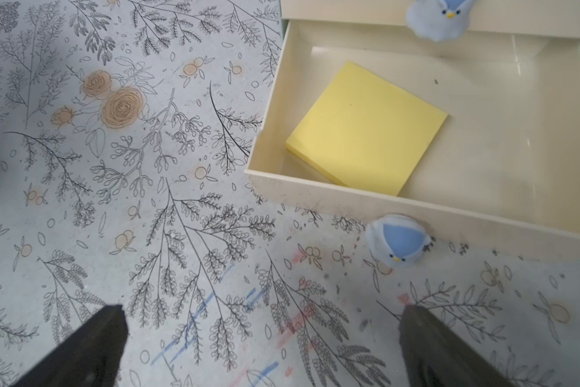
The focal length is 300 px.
Going 4 cm along the direction the fingers point: short of the bottom drawer at column 505, row 187 still? Yes
Would the gripper have to move left or right to meet the bottom drawer at column 505, row 187? Right
